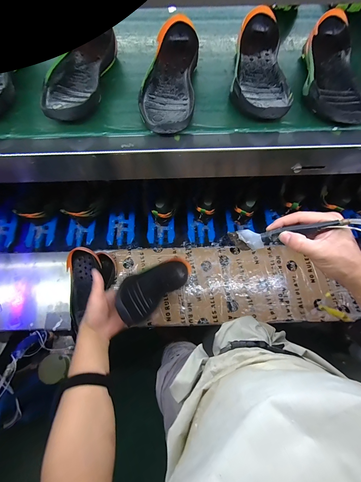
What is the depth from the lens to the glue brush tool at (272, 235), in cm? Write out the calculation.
Edges: (228, 237), (339, 225)
Actual size across the line of sight ≈ 16.5 cm
Apparent size = √((339 − 228)² + (237 − 225)²) = 112 px
Focal length ≈ 230 px
Distance from the camera = focal length × actual size / apparent size = 230 × 16.5 / 112 = 33.9 cm
